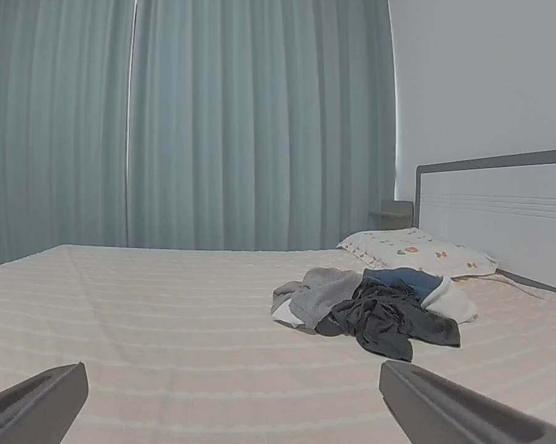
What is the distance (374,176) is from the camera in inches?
81.46

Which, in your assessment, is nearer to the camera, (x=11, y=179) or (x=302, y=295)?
(x=302, y=295)

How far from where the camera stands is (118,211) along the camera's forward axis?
180.6cm

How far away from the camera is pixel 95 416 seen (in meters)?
0.350

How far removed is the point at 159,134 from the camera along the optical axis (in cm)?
180.2

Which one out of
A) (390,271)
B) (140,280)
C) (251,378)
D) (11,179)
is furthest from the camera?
(11,179)

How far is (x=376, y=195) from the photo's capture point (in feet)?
6.857

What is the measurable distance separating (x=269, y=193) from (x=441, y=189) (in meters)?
0.952

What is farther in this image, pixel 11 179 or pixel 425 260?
pixel 11 179

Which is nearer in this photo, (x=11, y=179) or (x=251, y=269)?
(x=251, y=269)

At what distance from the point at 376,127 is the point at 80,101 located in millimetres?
1916

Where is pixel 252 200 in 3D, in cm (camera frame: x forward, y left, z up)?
(191.5, 15.3, 13.2)

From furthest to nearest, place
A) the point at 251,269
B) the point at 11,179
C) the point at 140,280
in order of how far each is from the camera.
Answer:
the point at 11,179
the point at 251,269
the point at 140,280

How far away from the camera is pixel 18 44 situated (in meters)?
1.585

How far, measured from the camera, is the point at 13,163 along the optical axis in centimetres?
167.3

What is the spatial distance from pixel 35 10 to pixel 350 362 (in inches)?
106.35

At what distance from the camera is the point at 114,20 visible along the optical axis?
167.7 cm

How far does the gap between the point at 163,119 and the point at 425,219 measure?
1592 mm

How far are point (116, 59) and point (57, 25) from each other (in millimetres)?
549

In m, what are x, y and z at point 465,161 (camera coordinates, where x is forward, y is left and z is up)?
(1.339, -0.843, 0.264)

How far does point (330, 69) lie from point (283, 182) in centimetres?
78.3

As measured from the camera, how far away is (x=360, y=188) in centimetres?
206.9

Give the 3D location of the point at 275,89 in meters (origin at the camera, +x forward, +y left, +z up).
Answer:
(1.872, 0.000, 0.804)
